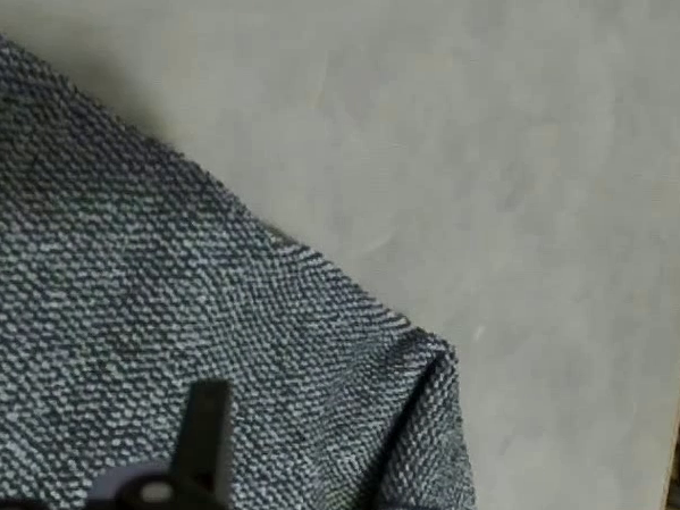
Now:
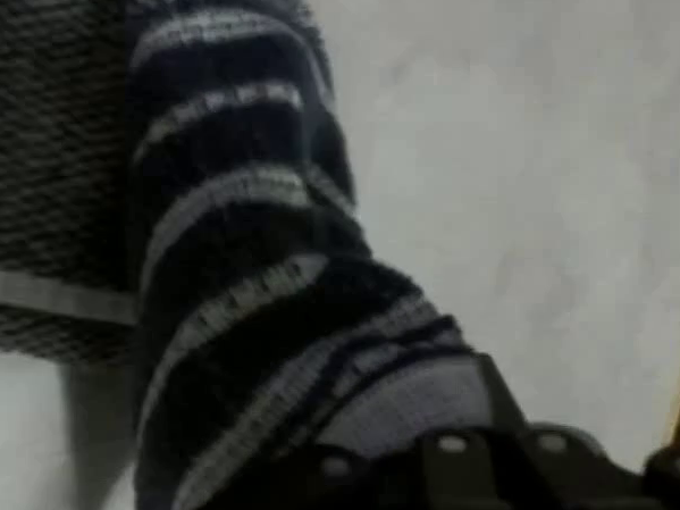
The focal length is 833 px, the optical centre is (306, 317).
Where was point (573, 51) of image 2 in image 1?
[585, 418]
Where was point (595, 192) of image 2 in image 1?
[595, 499]
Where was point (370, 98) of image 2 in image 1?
[492, 463]
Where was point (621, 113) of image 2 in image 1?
[608, 449]
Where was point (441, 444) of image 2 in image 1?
on the gripper
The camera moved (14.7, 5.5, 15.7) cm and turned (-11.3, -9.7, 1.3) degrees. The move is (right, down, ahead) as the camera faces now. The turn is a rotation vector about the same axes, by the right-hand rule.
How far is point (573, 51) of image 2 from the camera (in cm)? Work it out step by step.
Match in image 1: (585, 418)
Lens distortion: small
Without the rotation = (585, 418) rotated by (11.3, 9.7, -1.3) degrees = (752, 246)
Disparity in y = 246 - 51 = 195 px
Pixels from centre = 246 - 317 = -71 px
Depth = (focal length · move down - pixels from centre · move ahead) / disparity = (833 · 5.5 - (-71) · 15.7) / 195 = (4581.5 - (-1114.7)) / 195 = 5696.2 / 195 = 29.2 cm
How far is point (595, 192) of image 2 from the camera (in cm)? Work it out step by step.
Match in image 1: (595, 499)
Lens distortion: small
Without the rotation = (595, 499) rotated by (11.3, 9.7, -1.3) degrees = (758, 330)
Disparity in x = 758 - 595 = 163 px
Pixels from centre = 758 - 306 = 452 px
Depth = (focal length · move right - pixels from centre · move ahead) / disparity = (833 · 14.7 - 452 · 15.7) / 163 = (12245.1 - 7096.4) / 163 = 5148.7 / 163 = 31.6 cm
